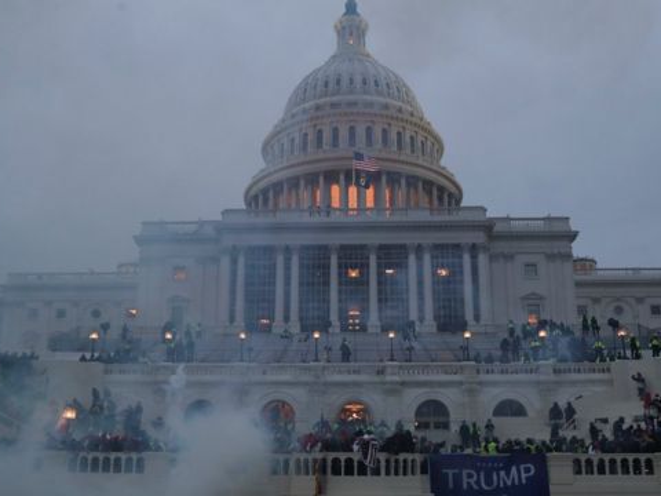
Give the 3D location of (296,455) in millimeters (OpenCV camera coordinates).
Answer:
(-933, 5737, 24500)

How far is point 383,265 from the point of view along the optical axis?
7087cm

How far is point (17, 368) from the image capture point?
1475 inches

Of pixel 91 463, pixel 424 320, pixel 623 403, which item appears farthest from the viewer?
pixel 424 320

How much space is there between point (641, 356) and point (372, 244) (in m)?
30.4

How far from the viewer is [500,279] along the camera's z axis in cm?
7275

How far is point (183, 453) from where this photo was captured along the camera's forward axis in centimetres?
2447

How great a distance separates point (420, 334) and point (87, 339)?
22.6 meters

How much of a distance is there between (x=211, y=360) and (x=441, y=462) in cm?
2370

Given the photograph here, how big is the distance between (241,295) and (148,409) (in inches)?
1182

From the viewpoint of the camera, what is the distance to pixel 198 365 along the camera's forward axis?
1606 inches

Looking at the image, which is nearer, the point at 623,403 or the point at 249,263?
the point at 623,403

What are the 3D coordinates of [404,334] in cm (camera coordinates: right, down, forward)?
(446, 521, 5356)

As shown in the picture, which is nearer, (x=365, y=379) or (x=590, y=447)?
(x=590, y=447)

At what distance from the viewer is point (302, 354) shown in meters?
49.6

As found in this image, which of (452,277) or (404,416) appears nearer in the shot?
(404,416)

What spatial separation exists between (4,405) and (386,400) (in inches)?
647

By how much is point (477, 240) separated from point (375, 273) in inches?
341

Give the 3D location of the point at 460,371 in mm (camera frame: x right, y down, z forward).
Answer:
(6024, 5706, 40968)

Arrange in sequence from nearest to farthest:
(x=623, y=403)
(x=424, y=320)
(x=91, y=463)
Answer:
(x=91, y=463), (x=623, y=403), (x=424, y=320)

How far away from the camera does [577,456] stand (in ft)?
80.5

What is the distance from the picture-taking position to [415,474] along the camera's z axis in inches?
959

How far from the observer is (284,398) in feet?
131
